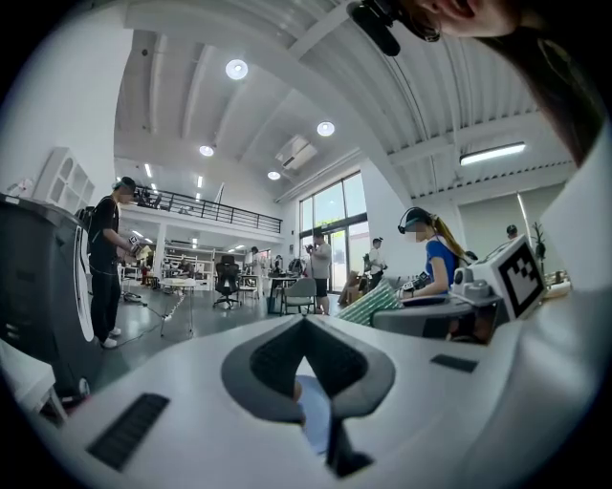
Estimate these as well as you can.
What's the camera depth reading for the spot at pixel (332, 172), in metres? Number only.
4.79

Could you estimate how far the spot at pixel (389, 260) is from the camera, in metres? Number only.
3.22

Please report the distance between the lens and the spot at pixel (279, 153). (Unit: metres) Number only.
4.50

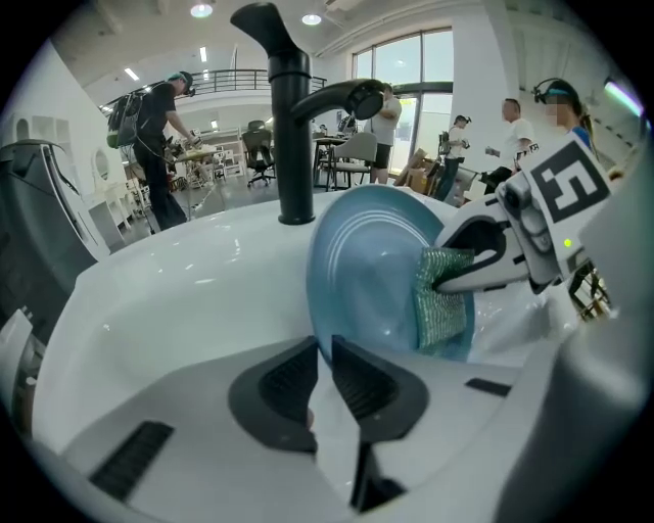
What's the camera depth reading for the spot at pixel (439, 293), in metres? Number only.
0.14

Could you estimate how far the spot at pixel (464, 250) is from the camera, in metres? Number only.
0.14

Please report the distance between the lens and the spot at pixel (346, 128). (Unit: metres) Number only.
1.60

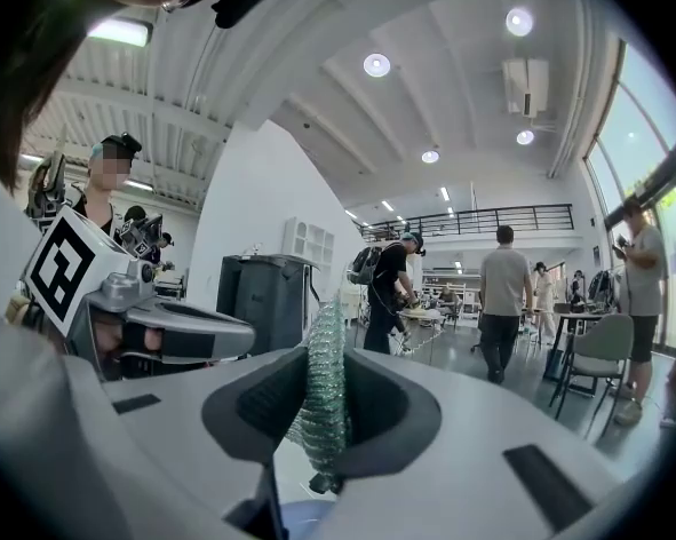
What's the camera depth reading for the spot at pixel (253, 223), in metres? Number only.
2.07

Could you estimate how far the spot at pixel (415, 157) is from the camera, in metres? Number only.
5.17

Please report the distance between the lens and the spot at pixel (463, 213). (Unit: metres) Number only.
4.48

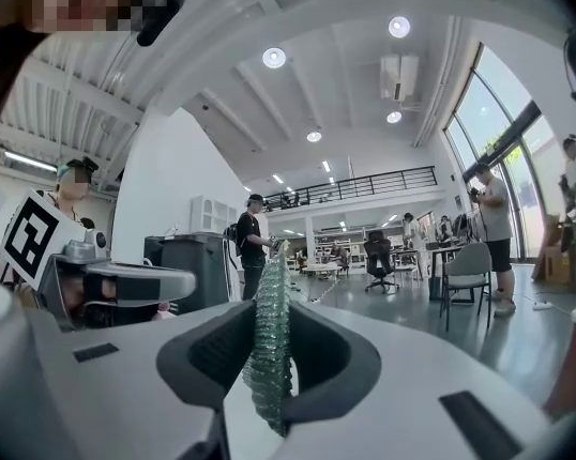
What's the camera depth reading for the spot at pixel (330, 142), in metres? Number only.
5.87

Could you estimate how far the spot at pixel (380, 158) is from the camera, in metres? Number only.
5.28

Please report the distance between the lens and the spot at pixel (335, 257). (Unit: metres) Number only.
5.01

